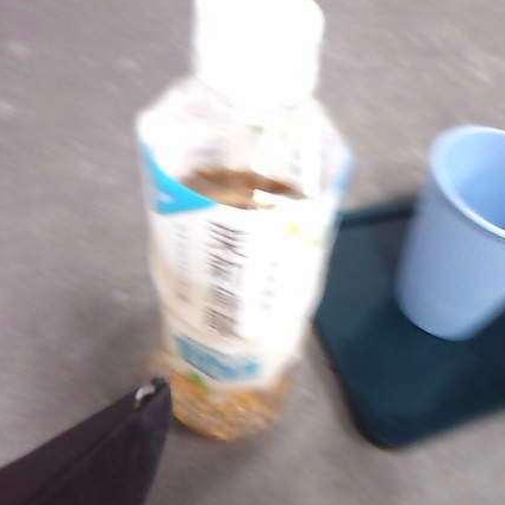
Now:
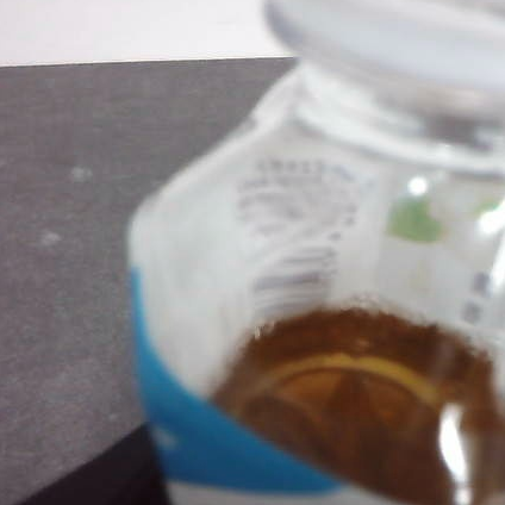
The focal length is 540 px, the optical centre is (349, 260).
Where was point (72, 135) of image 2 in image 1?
[6, 8]
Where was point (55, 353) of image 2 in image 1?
[31, 198]
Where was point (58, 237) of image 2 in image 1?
[14, 106]
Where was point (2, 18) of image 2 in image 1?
out of view
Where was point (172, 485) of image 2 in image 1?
on the gripper
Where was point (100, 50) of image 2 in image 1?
out of view
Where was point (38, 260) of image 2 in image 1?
[1, 125]
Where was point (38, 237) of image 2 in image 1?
out of view
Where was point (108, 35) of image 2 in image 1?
out of view
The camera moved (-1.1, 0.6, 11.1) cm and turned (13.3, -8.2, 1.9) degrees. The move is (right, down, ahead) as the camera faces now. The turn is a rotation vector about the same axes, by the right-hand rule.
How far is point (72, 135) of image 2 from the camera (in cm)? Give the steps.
In image 1: (6, 8)
Lens distortion: small
Corrected for the turn = (6, 8) rotated by (-13.3, 8.2, -1.9) degrees = (120, 169)
Parallax in x = 120 - 72 = 48 px
Pixels from centre = 120 - 349 = -229 px
Depth = (focal length * move right - pixels from centre * move ahead) / parallax = (540 * (-1.1) - (-229) * 11.1) / 48 = (-594 - (-2541.9)) / 48 = 1947.9 / 48 = 40.6 cm
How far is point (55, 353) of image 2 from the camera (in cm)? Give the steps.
In image 1: (31, 198)
Lens distortion: small
Corrected for the turn = (31, 198) rotated by (-13.3, 8.2, -1.9) degrees = (127, 333)
Parallax in x = 127 - 55 = 72 px
Pixels from centre = 127 - 349 = -222 px
Depth = (focal length * move right - pixels from centre * move ahead) / parallax = (540 * (-1.1) - (-222) * 11.1) / 72 = (-594 - (-2464.2)) / 72 = 1870.2 / 72 = 26.0 cm
